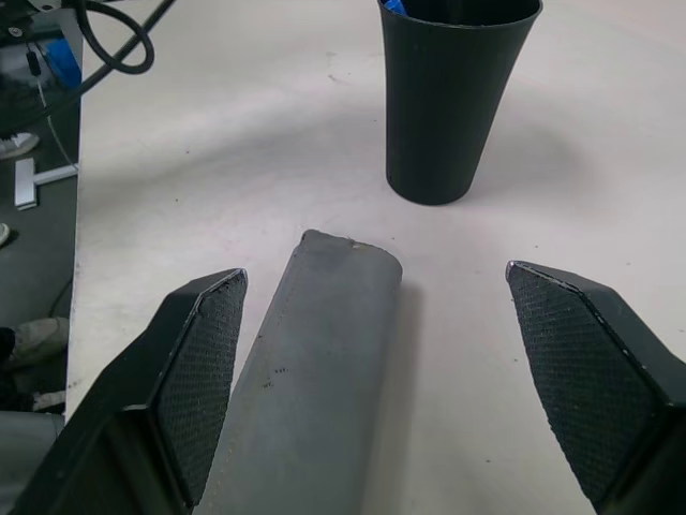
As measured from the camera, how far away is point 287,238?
236 mm

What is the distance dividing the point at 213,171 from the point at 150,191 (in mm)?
42

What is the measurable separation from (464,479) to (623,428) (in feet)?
0.343

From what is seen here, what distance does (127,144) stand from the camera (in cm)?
30.0

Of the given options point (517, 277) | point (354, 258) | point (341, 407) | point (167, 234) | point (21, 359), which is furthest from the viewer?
point (21, 359)

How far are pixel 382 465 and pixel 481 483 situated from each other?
0.036 meters

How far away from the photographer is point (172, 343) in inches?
2.57

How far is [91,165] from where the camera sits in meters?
0.284

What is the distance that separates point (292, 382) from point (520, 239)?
0.156m

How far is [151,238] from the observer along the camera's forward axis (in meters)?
0.238

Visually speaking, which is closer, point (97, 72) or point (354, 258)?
point (354, 258)

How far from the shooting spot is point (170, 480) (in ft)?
0.209

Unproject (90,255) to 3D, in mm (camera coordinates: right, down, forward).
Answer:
(-136, -1, 230)

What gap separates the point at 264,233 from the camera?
238 millimetres

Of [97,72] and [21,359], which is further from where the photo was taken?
[21,359]

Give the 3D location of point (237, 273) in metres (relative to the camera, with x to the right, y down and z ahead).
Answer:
(-0.024, 0.003, 0.100)

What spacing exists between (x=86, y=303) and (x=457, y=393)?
7.14 inches

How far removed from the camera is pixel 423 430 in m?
0.166

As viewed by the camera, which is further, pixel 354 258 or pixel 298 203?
pixel 298 203

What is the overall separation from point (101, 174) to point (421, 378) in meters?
0.241

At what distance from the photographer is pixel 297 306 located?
0.544ft

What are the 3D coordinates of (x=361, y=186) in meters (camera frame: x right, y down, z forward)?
(0.015, -0.046, 0.267)

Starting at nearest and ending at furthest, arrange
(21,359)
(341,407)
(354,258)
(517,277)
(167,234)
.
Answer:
(517,277) → (341,407) → (354,258) → (167,234) → (21,359)
